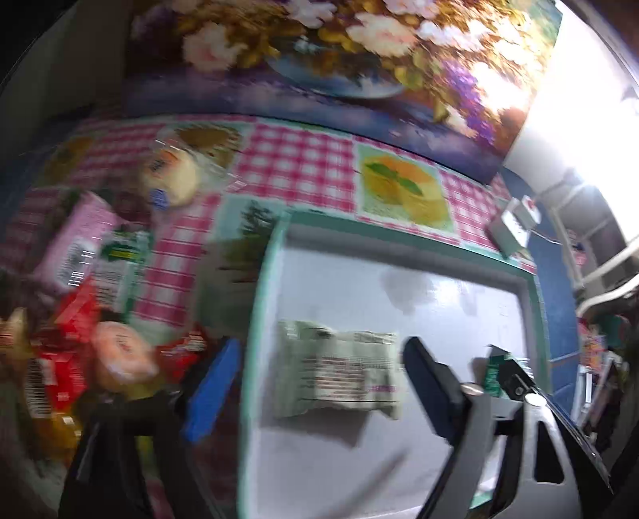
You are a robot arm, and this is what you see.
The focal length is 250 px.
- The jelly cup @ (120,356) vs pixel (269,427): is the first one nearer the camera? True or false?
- True
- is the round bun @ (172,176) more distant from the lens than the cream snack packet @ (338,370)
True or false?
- True
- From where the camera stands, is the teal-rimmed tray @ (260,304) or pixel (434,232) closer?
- Of the teal-rimmed tray @ (260,304) and pixel (434,232), the camera is closer to the teal-rimmed tray @ (260,304).
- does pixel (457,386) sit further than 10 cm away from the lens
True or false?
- False
